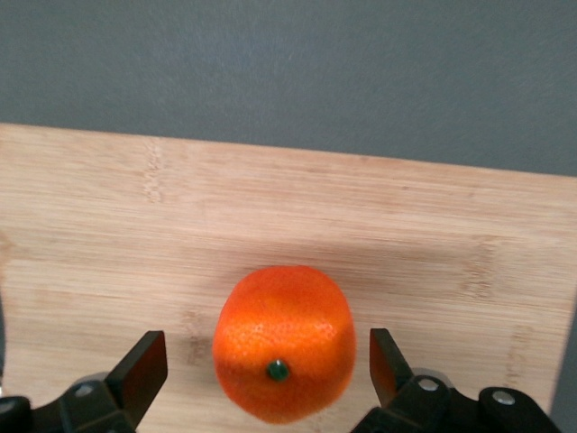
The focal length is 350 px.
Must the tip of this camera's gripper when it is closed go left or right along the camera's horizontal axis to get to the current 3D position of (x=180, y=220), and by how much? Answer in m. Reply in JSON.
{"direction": "left", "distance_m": 0.050}

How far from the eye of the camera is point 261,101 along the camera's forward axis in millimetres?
187

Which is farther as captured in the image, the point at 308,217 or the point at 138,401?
the point at 308,217

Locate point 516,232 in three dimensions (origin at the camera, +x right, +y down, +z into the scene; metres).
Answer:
(0.120, 0.006, 0.186)

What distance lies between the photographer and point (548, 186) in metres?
0.182

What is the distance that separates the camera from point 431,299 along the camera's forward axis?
19.2 centimetres

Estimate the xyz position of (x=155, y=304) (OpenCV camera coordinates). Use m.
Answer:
(-0.077, 0.048, 0.198)

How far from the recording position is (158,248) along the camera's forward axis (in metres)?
0.194

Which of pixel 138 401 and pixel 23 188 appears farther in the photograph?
pixel 23 188

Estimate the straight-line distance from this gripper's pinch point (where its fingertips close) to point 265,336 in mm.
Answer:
29

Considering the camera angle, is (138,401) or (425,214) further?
(425,214)

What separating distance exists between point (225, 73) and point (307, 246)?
10.2 cm

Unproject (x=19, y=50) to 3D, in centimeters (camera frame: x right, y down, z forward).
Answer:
(-14.5, -9.1, 18.6)

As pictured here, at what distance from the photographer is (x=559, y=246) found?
0.612 feet

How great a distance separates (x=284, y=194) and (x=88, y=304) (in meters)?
0.130

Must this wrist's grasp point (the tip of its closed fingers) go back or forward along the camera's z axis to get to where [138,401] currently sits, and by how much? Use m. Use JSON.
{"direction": "back", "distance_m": 0.041}

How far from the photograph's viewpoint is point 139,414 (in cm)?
12.4

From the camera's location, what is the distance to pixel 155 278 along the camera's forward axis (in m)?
0.196

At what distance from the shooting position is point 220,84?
0.611ft

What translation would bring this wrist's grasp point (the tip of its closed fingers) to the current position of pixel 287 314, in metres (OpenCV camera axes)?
(0.009, -0.024, -0.020)

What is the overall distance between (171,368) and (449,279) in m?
0.167

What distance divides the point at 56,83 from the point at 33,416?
6.55 inches

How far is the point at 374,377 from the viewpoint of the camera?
0.143 m

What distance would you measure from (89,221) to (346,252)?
143 mm

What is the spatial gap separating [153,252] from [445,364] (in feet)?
0.581
